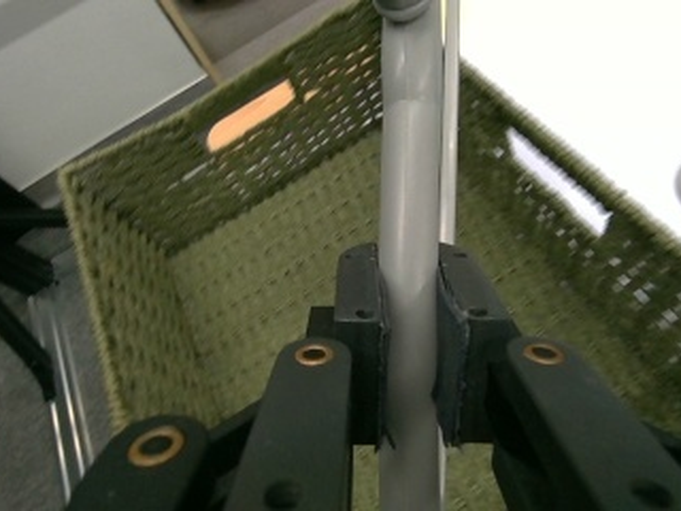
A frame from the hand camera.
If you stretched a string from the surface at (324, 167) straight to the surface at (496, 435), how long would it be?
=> 351 mm
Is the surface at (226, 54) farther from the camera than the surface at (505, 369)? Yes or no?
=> yes
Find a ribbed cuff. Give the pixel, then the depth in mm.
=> ribbed cuff not found
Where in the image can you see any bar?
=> (409, 265)
